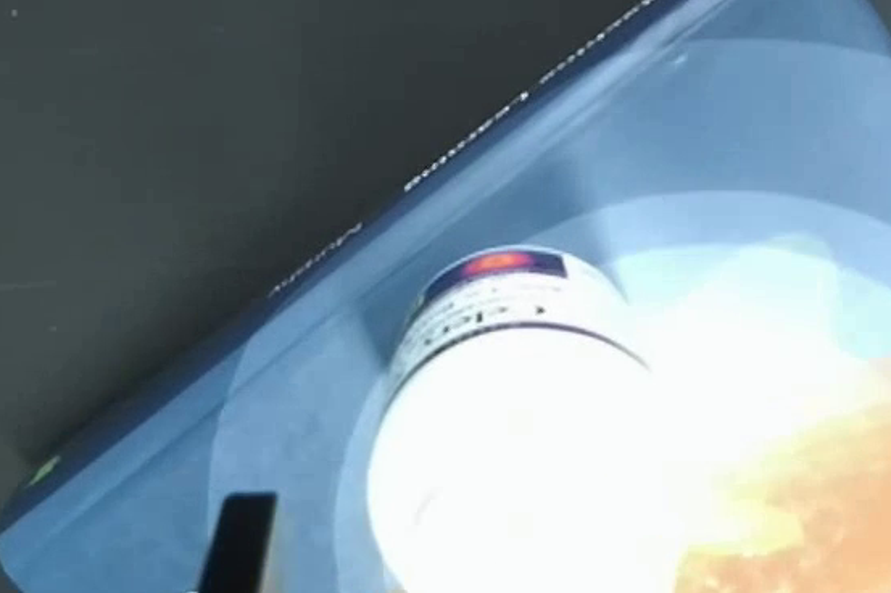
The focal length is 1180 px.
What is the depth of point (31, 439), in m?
0.332
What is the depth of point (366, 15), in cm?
28.7
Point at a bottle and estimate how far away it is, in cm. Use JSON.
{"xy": [522, 493], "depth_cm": 18.5}
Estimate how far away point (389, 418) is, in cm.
20.2
